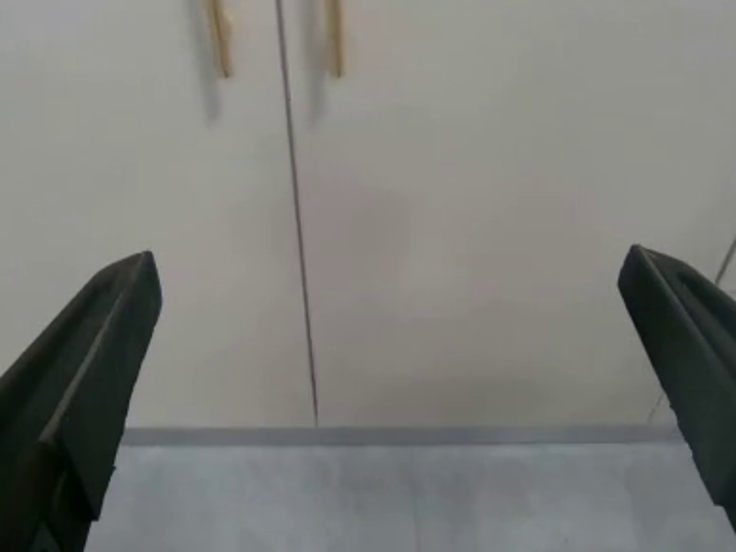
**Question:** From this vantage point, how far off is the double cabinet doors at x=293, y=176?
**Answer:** 0.495 metres

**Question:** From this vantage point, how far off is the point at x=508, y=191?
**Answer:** 0.511 metres

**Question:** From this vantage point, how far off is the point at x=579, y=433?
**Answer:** 0.795 metres

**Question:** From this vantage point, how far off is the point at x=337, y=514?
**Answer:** 0.731 metres

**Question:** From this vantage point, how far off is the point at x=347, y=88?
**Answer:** 0.450 metres

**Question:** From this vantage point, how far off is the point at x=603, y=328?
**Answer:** 0.617 metres

